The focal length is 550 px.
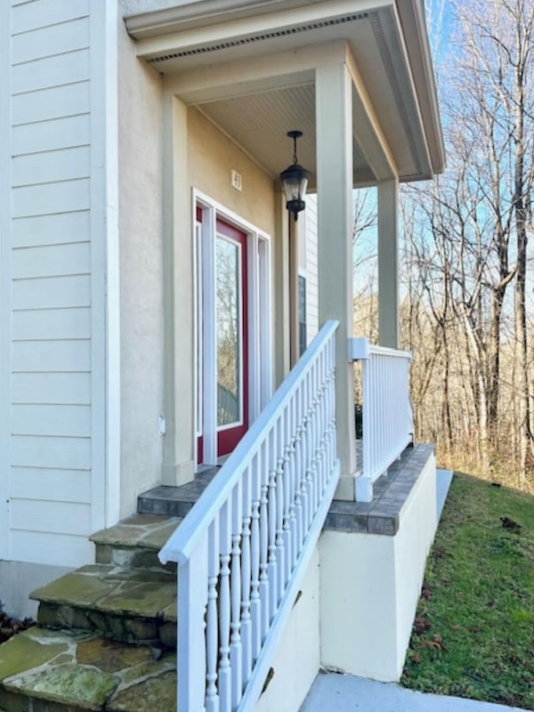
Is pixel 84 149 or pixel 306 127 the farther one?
pixel 306 127

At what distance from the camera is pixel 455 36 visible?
11.9 meters

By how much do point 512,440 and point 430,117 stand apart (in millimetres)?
8061

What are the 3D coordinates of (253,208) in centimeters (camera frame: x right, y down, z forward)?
(-14, -147, 549)

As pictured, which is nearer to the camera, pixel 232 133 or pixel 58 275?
pixel 58 275

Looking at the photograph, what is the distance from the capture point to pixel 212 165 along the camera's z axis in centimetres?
457

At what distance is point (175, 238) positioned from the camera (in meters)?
3.81

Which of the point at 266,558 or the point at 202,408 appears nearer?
the point at 266,558

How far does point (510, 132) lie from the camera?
11.5 metres

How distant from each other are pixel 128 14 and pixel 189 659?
3623 mm

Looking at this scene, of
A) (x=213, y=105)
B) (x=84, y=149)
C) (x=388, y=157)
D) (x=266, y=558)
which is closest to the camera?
(x=266, y=558)

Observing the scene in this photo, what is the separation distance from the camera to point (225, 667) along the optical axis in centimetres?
192

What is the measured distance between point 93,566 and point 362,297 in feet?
40.5

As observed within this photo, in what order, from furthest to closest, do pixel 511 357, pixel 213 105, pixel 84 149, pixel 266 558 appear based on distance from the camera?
pixel 511 357, pixel 213 105, pixel 84 149, pixel 266 558

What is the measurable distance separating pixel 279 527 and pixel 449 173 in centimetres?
1188

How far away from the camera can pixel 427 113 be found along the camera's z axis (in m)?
4.59

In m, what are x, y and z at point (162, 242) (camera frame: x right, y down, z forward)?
(-0.72, -0.78, 3.78)

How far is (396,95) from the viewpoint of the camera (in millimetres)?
4163

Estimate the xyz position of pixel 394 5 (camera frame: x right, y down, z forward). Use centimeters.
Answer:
(72, -198, 311)

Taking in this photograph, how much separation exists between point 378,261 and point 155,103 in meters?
2.70

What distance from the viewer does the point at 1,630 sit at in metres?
3.15

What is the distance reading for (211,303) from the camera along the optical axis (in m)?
4.52

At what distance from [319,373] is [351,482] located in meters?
0.78
